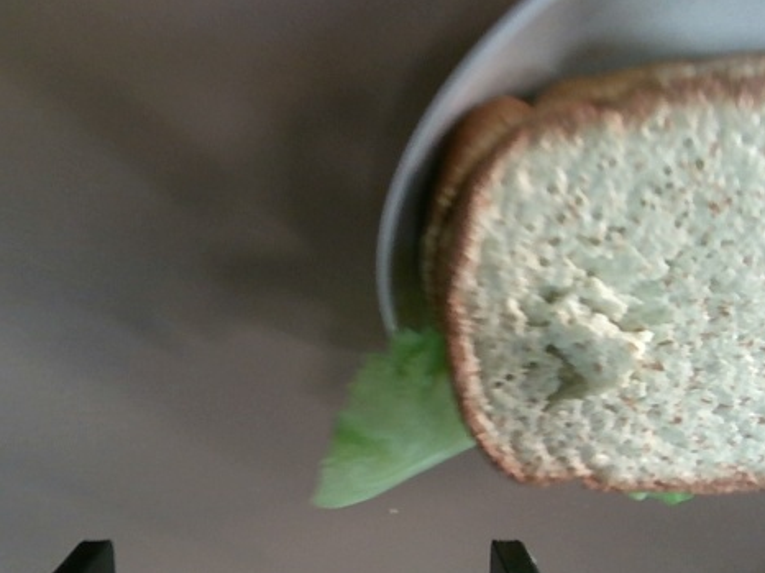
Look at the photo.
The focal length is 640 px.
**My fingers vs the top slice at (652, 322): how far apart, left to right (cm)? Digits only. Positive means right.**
+8.9

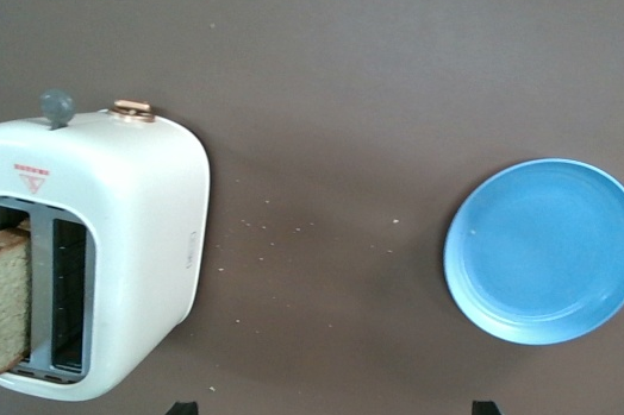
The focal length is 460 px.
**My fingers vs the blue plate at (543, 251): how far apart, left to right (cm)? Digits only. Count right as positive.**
+19.5

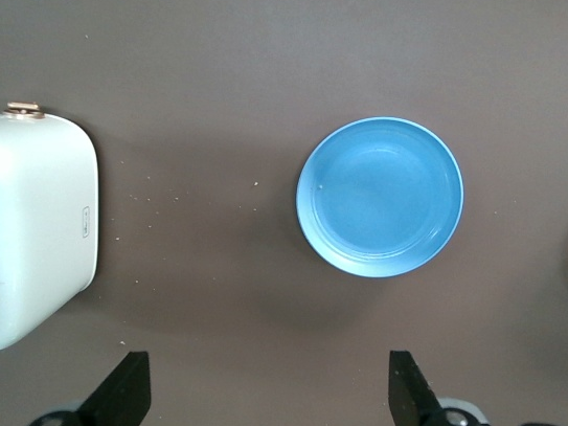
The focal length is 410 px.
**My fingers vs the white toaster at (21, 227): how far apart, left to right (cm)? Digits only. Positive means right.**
-24.2

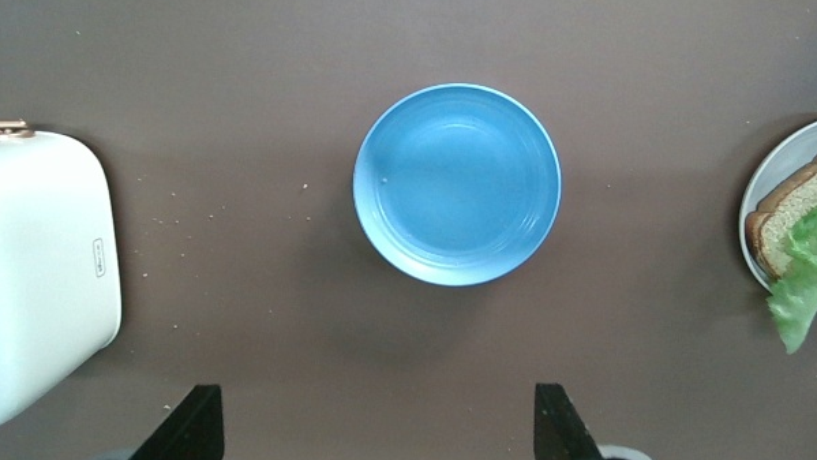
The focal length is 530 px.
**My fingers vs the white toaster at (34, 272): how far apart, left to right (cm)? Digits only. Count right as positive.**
-29.5

